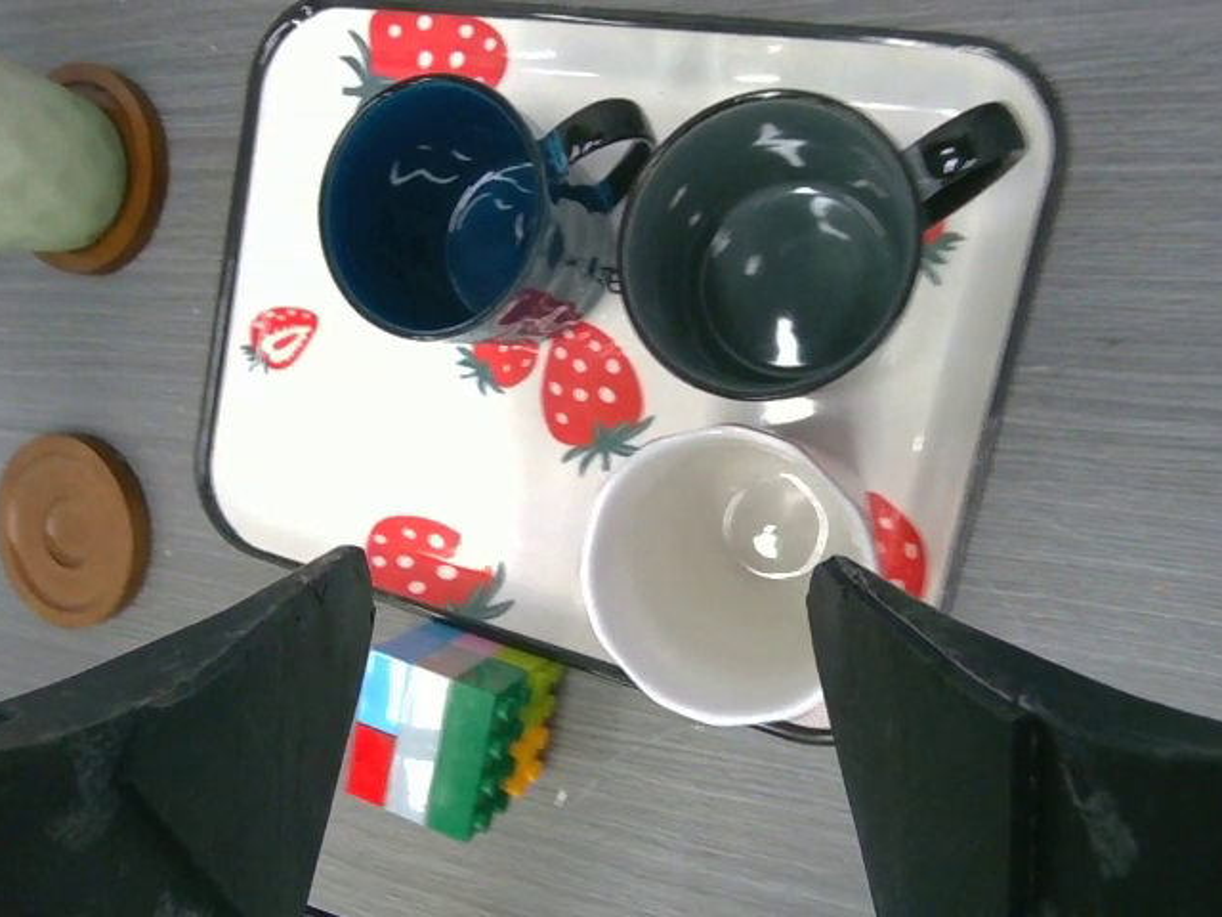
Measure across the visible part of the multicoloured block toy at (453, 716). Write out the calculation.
Physical span ≈ 7.7 cm
Edge pixels: (417, 822), (481, 638)
Span in pixels = √((481 − 417)² + (822 − 638)²) = 195 px
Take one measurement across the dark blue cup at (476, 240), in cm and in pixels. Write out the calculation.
Physical span ≈ 8.2 cm
Edge pixels: (462, 341), (497, 92)
Span in pixels = √((497 − 462)² + (341 − 92)²) = 251 px
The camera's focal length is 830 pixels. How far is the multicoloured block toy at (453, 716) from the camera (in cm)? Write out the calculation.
Distance = focal length × physical span ÷ span in pixels = 830 × 7.7 ÷ 195 = 32.8 cm
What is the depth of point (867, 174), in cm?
26.5
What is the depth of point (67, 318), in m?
0.462
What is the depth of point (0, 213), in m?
0.379
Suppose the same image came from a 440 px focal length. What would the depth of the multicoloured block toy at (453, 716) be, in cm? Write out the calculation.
Distance = focal length × physical span ÷ span in pixels = 440 × 7.7 ÷ 195 = 17.4 cm
